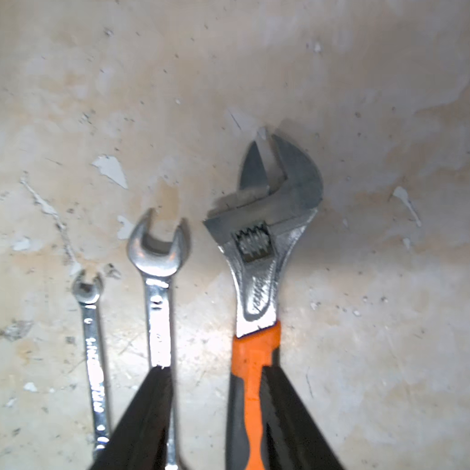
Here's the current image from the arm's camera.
Before approaching the adjustable wrench seen at (267, 244), how far must I move horizontally and vertically to be lined up? In centimetres, please. Reply in plain English.
Lining up the fingers on the adjustable wrench seen at (267, 244) means moving them 3.3 cm to the right and 0.9 cm up.
In this picture, how far from the camera is the small wrench seen at (94, 345)? In centimetres, please. Reply in plain English.
The small wrench seen at (94, 345) appears at a camera distance of 16.5 cm.
Is the pointing axis of your fingers within 3.2 cm of the small wrench seen at (94, 345)? (yes/no)
No
How far left/right must the TCP travel to sit in line with the medium wrench seen at (159, 301)? In centimetres, please. Reply in plain English.
I need to move sideways to line up with the medium wrench seen at (159, 301), and the move is 2.1 cm to the left.
what is distance of the adjustable wrench seen at (267, 244) to the camera
In centimetres, please. Reply in plain English.
Along the camera's viewing axis, the adjustable wrench seen at (267, 244) is 14.7 cm out.
Robot, how far forward along the tool axis is the medium wrench seen at (159, 301) from your fingertips? In centimetres, please. Reply in plain English.
The axial distance from the jaws to the medium wrench seen at (159, 301) is 6.0 cm.
